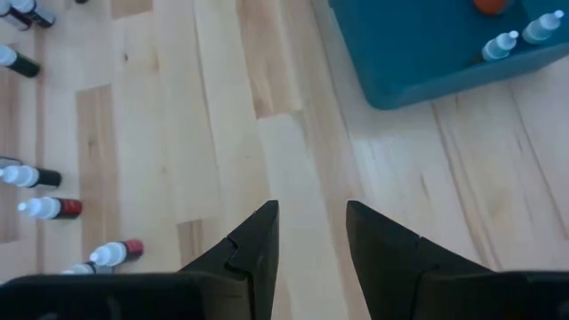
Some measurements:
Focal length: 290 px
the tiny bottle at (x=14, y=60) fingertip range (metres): 0.341
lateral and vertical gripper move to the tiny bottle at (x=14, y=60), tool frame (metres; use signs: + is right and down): [-0.273, -0.050]
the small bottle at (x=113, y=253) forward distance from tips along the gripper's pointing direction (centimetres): 8.4
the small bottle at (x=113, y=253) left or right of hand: left
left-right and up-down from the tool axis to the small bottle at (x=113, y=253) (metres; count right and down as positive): [-0.143, 0.088]
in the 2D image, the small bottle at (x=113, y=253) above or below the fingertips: below
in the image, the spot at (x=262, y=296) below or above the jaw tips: below
